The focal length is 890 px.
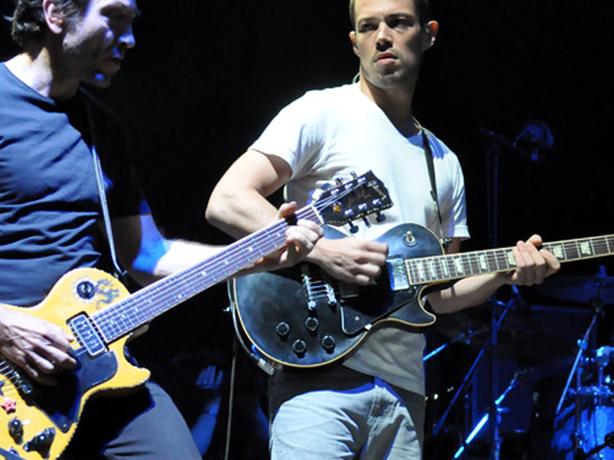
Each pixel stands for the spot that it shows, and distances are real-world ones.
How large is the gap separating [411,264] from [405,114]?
80cm

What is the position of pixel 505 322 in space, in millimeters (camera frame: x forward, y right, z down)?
(7088, 1577, 733)

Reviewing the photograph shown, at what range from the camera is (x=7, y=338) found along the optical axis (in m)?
2.54

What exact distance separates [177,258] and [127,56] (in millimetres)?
3896

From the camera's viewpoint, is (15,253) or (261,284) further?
(261,284)

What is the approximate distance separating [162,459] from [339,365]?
0.85 meters

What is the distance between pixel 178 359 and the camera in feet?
20.9

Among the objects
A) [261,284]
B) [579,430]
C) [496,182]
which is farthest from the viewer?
[579,430]

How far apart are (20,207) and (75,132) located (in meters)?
0.35

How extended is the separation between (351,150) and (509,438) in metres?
4.69

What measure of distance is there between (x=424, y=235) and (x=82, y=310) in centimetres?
141

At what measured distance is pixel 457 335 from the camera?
279 inches

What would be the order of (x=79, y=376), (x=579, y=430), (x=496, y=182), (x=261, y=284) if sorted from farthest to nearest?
(x=579, y=430), (x=496, y=182), (x=261, y=284), (x=79, y=376)

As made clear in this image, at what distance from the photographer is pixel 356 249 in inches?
130

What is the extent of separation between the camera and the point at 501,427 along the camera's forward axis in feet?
23.8

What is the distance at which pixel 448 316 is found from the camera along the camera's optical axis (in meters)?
6.90

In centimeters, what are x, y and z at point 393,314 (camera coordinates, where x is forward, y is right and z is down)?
(335, 33, 32)

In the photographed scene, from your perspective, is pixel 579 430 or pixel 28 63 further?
pixel 579 430

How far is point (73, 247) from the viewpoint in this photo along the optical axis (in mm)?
2842

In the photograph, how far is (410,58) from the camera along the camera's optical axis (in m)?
3.90

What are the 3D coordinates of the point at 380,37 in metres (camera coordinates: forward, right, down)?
(3.86, 0.32, -0.84)

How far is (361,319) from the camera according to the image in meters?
3.30

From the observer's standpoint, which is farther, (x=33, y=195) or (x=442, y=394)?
(x=442, y=394)
